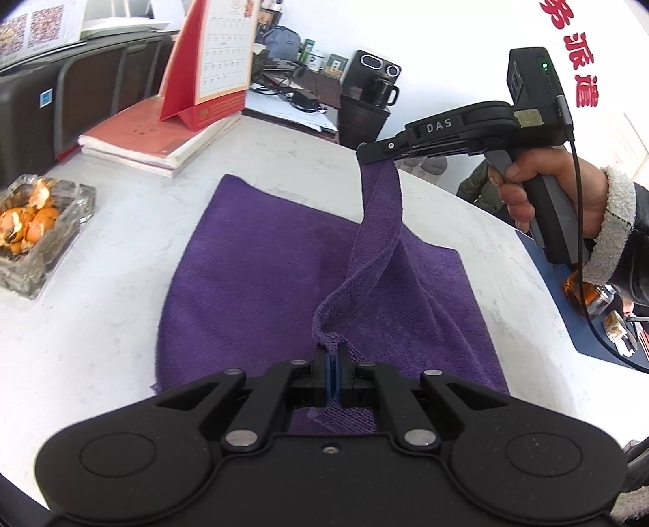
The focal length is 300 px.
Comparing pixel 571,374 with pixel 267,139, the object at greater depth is pixel 267,139.
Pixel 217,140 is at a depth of forty-six centimetres.
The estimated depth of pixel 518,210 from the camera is twenty-one centimetres.
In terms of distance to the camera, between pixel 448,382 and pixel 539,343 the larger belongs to pixel 539,343.
